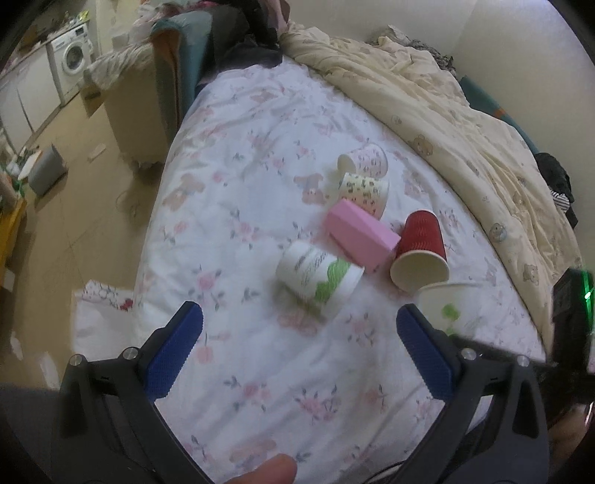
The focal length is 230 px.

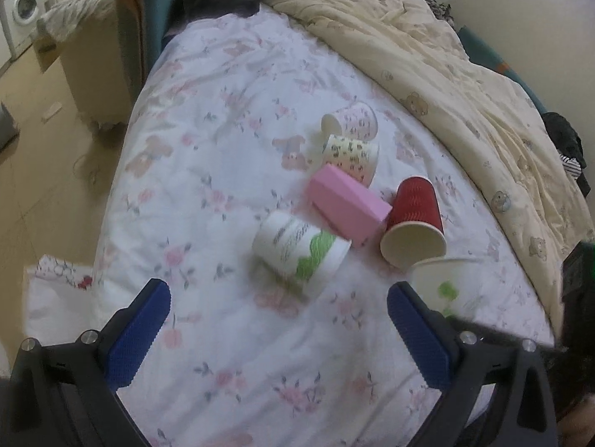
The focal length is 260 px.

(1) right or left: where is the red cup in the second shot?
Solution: Right.
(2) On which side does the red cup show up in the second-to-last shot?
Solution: Right.
